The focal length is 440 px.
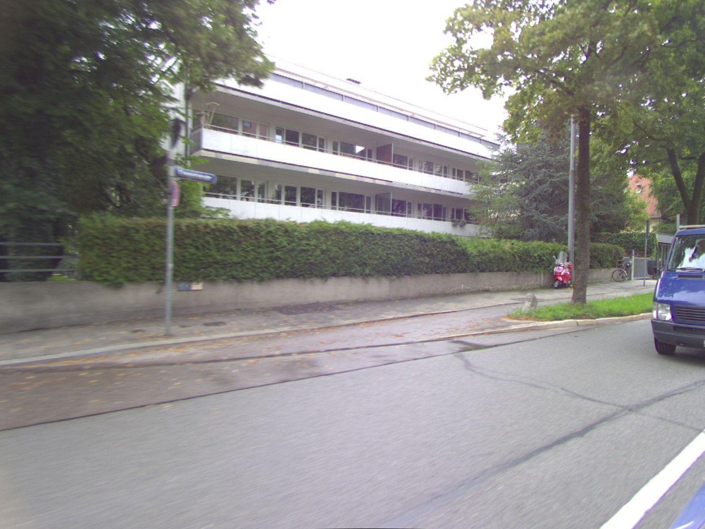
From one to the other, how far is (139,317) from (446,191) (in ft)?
71.9

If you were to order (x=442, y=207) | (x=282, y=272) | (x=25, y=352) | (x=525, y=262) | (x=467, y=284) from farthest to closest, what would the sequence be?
1. (x=442, y=207)
2. (x=525, y=262)
3. (x=467, y=284)
4. (x=282, y=272)
5. (x=25, y=352)

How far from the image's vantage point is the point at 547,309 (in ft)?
35.8

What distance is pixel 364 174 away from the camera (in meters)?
23.6

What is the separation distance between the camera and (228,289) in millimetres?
10301

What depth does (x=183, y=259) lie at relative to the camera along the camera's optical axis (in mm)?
9541

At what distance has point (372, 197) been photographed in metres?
26.0

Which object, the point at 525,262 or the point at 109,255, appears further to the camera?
the point at 525,262

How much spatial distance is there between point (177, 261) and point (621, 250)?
2424cm

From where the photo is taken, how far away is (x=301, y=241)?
36.6ft

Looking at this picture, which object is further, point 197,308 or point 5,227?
point 197,308

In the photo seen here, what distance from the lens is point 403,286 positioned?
13791 millimetres

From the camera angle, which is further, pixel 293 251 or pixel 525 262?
pixel 525 262

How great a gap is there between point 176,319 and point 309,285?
3.58 m

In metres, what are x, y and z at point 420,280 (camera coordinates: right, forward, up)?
(2.24, 14.25, -0.51)

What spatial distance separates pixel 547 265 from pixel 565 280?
0.98 meters

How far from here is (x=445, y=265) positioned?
1497 cm

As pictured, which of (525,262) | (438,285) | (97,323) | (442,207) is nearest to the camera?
(97,323)

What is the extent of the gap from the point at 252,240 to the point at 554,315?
24.1 feet

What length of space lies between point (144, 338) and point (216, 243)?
3024 mm

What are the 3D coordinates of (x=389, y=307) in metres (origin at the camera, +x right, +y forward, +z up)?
(0.98, 11.52, -1.07)

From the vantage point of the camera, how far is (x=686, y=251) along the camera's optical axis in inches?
307

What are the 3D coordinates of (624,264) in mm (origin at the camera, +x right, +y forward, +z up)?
(15963, 25014, 19)
